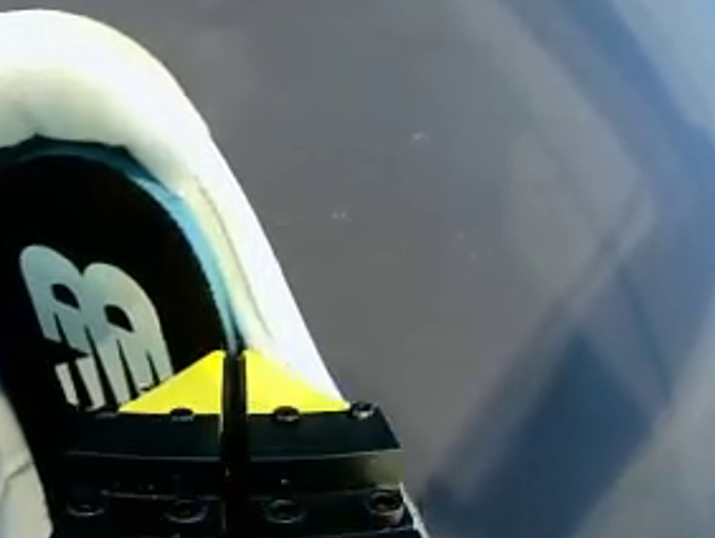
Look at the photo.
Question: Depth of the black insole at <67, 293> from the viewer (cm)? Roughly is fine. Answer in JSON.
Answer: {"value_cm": 10}

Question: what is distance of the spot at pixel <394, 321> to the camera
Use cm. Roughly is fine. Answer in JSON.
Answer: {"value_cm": 21}

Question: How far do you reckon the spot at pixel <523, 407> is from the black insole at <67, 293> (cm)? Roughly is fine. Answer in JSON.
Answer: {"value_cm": 20}

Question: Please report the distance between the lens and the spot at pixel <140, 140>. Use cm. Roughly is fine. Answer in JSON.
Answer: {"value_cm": 7}

